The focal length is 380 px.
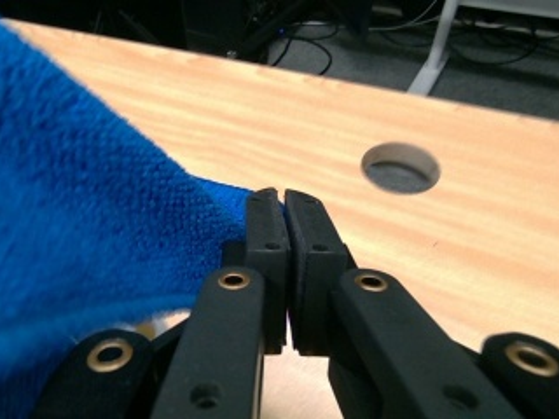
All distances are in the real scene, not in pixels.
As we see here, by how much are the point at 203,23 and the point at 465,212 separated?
55.35 inches

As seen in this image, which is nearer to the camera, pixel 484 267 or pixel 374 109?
pixel 484 267

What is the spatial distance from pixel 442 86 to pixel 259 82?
50.04 inches

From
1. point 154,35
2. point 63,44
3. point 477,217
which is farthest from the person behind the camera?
point 154,35

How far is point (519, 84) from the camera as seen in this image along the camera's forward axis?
1.388 meters

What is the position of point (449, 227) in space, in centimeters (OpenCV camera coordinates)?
(9.6, 1.0, 22.4)

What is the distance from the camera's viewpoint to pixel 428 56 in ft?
5.008

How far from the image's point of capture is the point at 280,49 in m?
1.630

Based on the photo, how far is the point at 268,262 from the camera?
0.080 metres

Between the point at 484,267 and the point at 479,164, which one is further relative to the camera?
the point at 479,164

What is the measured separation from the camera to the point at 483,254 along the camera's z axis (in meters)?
0.213

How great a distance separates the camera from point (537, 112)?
1.289 meters

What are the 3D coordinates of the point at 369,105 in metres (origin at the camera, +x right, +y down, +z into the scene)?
(0.069, -0.081, 0.303)

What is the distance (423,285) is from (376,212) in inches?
2.04

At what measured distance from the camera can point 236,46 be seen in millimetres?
1456

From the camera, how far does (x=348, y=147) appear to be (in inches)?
10.71

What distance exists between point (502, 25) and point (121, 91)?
1.767m

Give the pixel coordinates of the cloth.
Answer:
[11,217]
